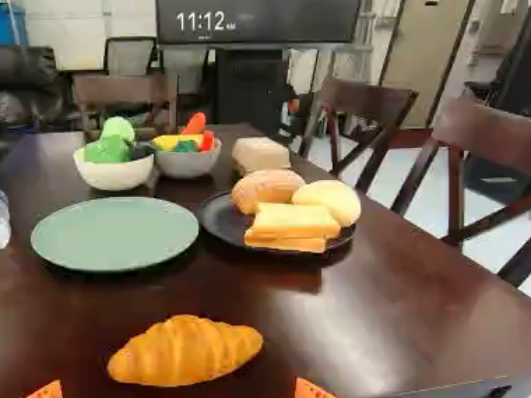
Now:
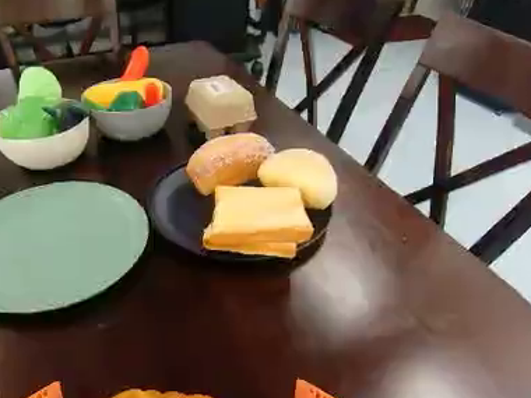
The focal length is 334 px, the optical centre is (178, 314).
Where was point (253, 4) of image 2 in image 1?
[285, 112]
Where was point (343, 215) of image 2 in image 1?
[366, 237]
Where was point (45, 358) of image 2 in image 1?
[106, 305]
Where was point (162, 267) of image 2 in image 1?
[207, 259]
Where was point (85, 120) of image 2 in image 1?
[151, 156]
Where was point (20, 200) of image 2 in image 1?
[94, 203]
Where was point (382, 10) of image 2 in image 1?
[398, 101]
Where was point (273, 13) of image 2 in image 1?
[302, 120]
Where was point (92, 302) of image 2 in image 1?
[148, 274]
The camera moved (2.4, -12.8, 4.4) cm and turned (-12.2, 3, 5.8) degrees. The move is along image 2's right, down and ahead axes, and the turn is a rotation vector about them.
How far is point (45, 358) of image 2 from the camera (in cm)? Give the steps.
Same point in image 1: (106, 305)
Lens distortion: small
Without the rotation = (106, 305) rotated by (12.2, -3, -5.8) degrees = (81, 240)
Shift in y = 240 - 358 = -118 px
Pixels from centre = 240 - 314 = -74 px
Depth = (focal length · move down - pixels from centre · move ahead) / shift = (334 · (-12.8) - (-74) · 4.4) / (-118) = (-4275.2 - (-325.6)) / (-118) = -3949.6 / (-118) = 33.5 cm
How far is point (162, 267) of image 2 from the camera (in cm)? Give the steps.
Same point in image 1: (207, 259)
Lens distortion: small
Without the rotation = (207, 259) rotated by (12.2, -3, -5.8) degrees = (181, 180)
Shift in y = 180 - 267 = -87 px
Pixels from centre = 180 - 314 = -134 px
Depth = (focal length · move down - pixels from centre · move ahead) / shift = (334 · (-12.8) - (-134) · 4.4) / (-87) = (-4275.2 - (-589.6)) / (-87) = -3685.6 / (-87) = 42.4 cm
